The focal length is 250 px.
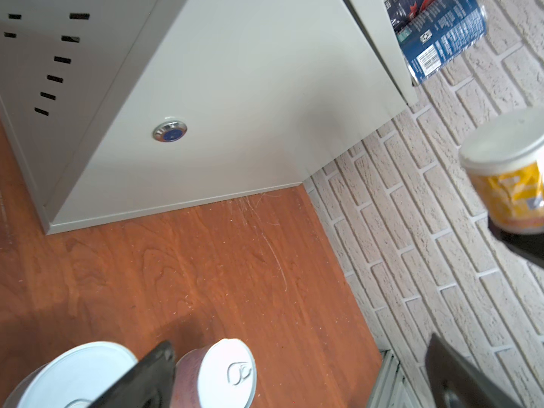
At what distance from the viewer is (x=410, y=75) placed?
1.231 ft

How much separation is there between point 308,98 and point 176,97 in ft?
0.48

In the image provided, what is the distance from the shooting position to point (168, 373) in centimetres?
9.1

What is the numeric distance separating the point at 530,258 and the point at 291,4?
0.939 feet

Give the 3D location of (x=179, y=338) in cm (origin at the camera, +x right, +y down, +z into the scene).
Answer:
(-11.1, 15.4, 32.7)

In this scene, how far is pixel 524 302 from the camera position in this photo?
48.8 centimetres

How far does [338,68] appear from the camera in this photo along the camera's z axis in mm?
253

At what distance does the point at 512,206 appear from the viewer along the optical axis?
0.18m

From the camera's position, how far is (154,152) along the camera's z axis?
0.24 meters

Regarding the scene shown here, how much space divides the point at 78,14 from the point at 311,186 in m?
0.65

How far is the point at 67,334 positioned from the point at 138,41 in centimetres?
25.4

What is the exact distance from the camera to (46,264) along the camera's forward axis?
10.88 inches

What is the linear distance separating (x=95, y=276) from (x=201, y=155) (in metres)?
0.17

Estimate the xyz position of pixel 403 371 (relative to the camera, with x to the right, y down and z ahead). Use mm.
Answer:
(368, 437, 666)

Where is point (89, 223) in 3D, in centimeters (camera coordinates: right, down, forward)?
(-19.7, 2.0, 30.6)

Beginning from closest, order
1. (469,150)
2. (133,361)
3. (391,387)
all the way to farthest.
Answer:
(469,150) → (133,361) → (391,387)

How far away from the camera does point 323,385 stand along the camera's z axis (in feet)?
1.49

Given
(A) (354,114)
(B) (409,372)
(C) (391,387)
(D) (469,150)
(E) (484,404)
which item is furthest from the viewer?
(B) (409,372)

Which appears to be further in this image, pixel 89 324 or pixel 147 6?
pixel 89 324

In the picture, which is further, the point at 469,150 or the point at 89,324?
the point at 89,324

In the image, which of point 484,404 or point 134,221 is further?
point 134,221

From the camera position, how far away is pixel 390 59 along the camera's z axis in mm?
283

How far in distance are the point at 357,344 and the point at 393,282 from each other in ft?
0.61
